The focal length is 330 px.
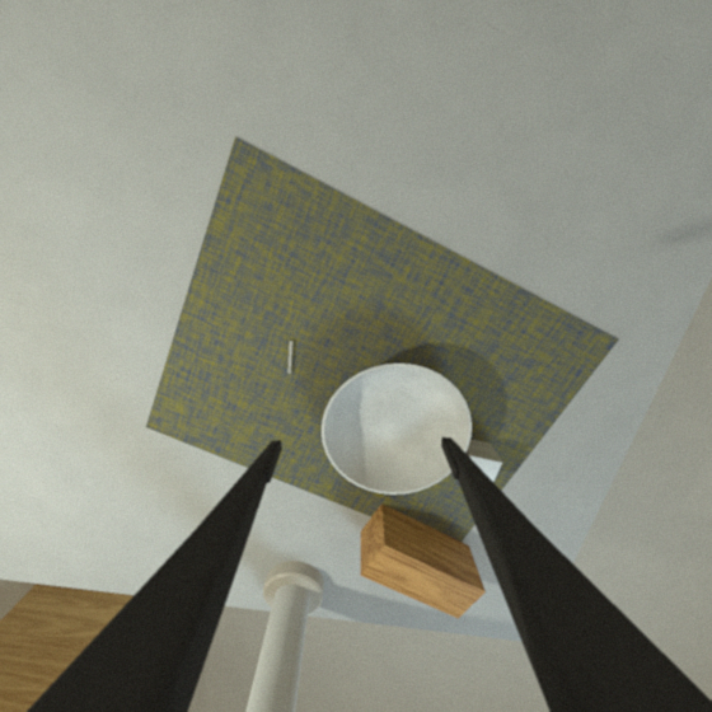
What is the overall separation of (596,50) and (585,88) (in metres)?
0.028

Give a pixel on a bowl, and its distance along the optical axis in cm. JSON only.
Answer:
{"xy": [394, 427], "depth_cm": 40.6}

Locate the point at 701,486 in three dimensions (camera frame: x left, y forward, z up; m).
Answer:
(-1.308, 1.232, -0.494)

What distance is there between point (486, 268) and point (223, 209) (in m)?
0.281

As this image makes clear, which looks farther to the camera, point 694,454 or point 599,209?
point 694,454

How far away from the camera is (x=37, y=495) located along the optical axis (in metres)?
0.457

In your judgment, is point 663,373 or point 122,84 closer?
point 122,84

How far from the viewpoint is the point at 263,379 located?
39.2 cm

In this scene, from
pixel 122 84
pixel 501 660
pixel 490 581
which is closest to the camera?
pixel 122 84

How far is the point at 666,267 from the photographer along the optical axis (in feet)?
1.129

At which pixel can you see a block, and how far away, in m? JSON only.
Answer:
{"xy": [420, 562], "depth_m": 0.394}

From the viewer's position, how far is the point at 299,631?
421mm

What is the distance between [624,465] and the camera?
1.209 meters

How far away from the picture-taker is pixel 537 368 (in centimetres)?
38.1

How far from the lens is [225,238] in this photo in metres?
0.342

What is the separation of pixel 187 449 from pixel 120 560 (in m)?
0.241

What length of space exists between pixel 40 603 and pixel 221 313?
1.922 metres

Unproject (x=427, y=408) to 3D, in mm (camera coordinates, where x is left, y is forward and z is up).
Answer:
(-87, 395, -64)

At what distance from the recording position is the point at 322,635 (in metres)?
1.541
